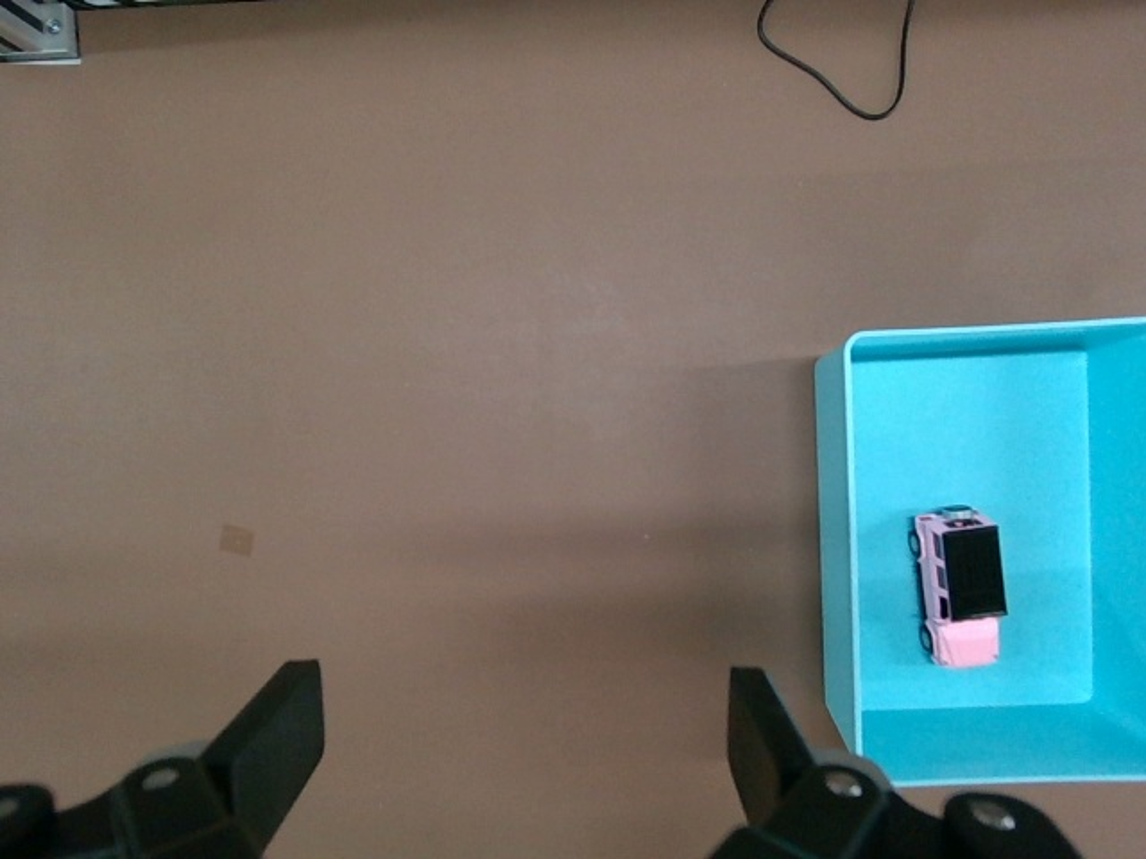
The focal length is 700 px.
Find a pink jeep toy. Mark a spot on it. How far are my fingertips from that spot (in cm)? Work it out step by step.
Where the fingertips would meet: pixel (531, 684), depth: about 16.4 cm
Pink jeep toy: pixel (953, 541), depth: about 51.8 cm
Ahead = object depth - fingertip depth = 51.8 - 16.4 = 35.4 cm
Right of the fingertips: about 29.4 cm
Down from the fingertips: about 2.2 cm
Straight-line distance = sqrt(ahead^2 + right^2 + down^2) = sqrt(35.4^2 + 29.4^2 + 2.2^2) = 46.1 cm
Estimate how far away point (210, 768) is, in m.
0.113
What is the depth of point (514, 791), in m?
0.589
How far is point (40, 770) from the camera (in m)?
0.607
